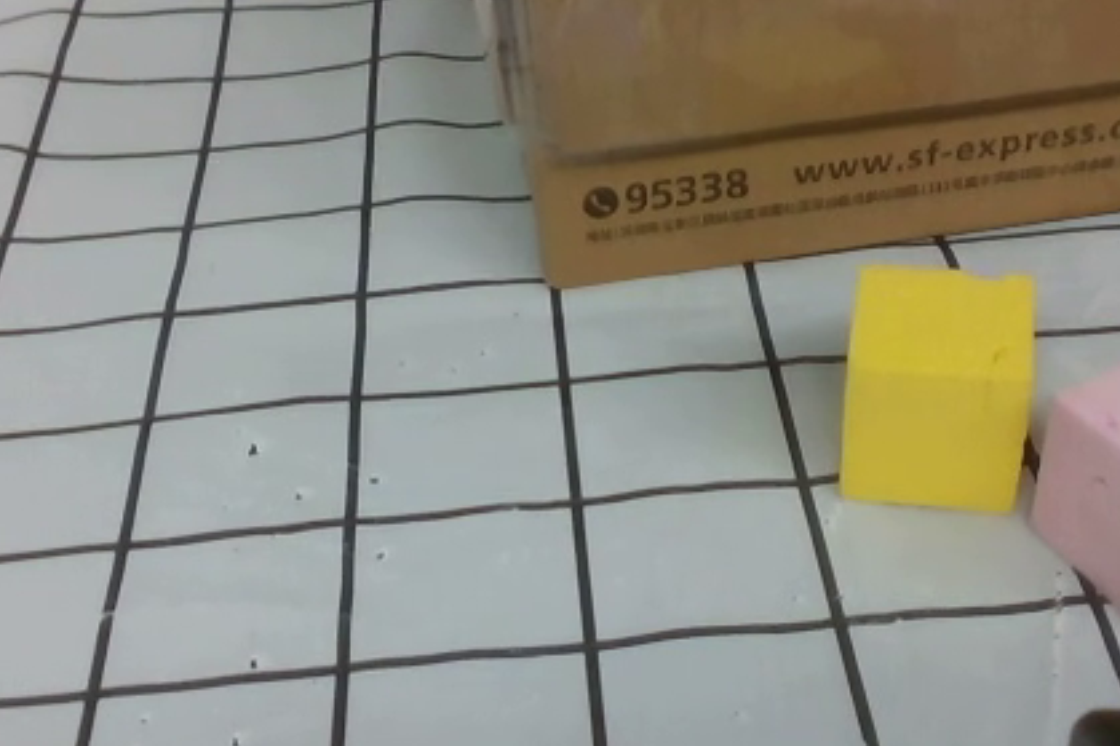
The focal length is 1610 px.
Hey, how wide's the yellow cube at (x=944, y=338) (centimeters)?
3.5 centimeters
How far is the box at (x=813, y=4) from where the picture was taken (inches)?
14.0 inches
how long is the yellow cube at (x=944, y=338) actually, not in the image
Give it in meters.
0.049 meters
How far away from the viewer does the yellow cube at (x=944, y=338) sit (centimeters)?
32.4 centimeters
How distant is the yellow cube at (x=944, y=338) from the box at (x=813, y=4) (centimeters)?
8.5 centimeters
